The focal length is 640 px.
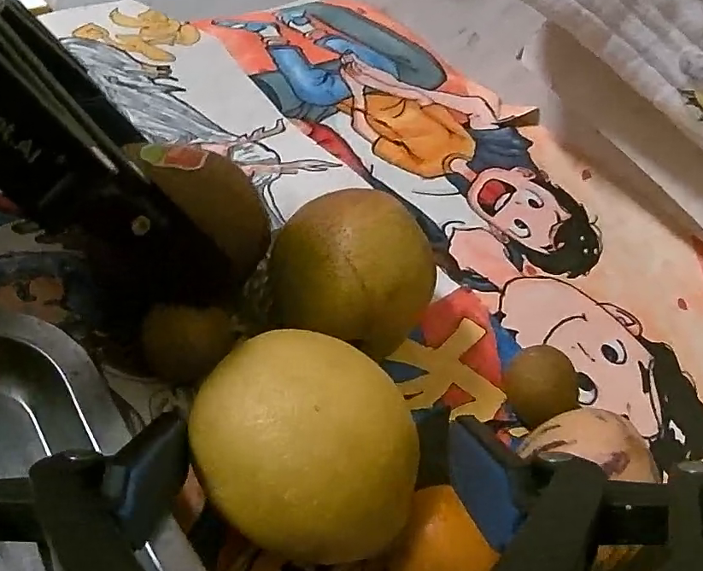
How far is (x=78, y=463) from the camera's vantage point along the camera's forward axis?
3.52 inches

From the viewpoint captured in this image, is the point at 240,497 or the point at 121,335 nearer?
the point at 240,497

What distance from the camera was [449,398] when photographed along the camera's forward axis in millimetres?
222

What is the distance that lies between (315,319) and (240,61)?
204 mm

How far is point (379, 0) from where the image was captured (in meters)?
0.430

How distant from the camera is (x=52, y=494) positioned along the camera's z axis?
0.077 metres

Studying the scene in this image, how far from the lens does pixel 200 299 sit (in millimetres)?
179

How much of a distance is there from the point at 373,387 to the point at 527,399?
95mm

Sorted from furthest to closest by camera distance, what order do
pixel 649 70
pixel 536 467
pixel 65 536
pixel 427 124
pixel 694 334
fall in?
1. pixel 427 124
2. pixel 694 334
3. pixel 649 70
4. pixel 536 467
5. pixel 65 536

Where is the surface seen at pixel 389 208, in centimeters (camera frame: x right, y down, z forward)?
(1.2, -2.4, 19.9)

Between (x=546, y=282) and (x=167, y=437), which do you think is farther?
(x=546, y=282)

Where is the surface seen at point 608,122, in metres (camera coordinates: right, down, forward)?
(0.141, -0.088, 0.322)

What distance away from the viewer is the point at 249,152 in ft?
0.932

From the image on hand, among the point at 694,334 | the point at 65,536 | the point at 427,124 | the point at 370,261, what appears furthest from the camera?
the point at 427,124

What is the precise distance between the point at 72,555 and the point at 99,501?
0.052ft

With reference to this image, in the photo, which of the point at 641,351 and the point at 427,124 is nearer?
the point at 641,351

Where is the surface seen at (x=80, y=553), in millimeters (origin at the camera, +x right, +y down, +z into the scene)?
(-30, 30, 62)

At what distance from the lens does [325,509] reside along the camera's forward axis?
0.435 ft

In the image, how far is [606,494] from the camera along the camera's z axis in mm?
86

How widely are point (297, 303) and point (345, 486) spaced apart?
7.0cm

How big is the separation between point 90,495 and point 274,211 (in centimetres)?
18.9

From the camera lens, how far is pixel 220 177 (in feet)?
0.620
